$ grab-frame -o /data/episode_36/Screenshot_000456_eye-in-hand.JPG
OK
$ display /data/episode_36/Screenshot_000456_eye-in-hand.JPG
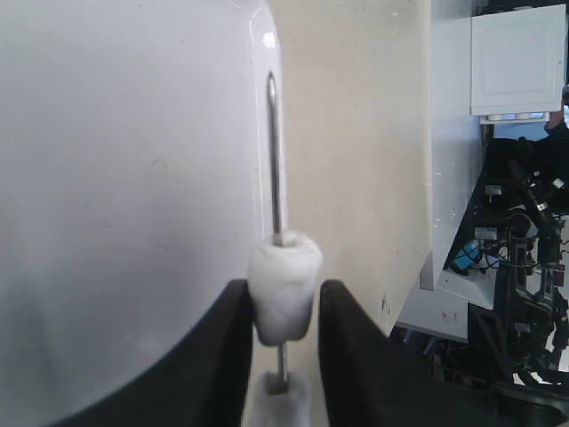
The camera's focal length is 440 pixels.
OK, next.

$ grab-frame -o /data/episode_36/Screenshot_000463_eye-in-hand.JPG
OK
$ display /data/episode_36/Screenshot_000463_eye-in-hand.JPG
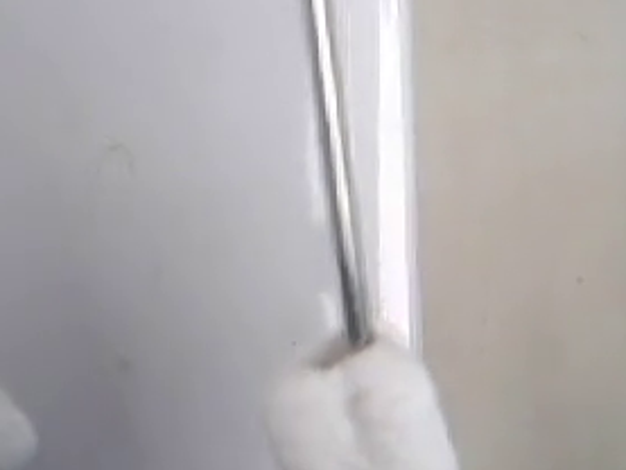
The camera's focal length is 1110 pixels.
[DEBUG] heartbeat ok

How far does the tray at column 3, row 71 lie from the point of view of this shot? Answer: 18 cm
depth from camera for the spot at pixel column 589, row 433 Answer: 44 cm
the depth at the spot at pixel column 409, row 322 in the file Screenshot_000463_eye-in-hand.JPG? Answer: 28 cm
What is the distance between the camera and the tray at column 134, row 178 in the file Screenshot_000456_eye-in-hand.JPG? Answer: 18 cm
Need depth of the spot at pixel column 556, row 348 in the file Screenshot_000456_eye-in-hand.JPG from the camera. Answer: 180 cm
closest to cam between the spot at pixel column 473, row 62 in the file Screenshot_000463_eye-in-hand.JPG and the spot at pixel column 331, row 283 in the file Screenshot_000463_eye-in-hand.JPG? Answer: the spot at pixel column 331, row 283 in the file Screenshot_000463_eye-in-hand.JPG
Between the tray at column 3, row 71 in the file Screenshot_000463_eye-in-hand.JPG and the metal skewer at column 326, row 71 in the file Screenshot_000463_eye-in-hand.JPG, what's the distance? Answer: 10 cm
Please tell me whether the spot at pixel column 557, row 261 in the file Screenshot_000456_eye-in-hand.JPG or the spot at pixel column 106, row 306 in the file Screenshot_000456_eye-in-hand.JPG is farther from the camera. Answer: the spot at pixel column 557, row 261 in the file Screenshot_000456_eye-in-hand.JPG
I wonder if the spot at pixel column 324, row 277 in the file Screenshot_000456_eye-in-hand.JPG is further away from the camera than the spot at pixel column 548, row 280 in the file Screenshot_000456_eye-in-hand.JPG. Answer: no
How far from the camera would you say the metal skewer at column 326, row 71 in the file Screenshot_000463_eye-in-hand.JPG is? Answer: 26 cm
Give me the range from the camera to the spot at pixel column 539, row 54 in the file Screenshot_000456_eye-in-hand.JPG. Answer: 132 cm
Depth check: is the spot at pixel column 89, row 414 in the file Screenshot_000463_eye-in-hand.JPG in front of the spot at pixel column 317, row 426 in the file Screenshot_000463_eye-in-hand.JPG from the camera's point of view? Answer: no
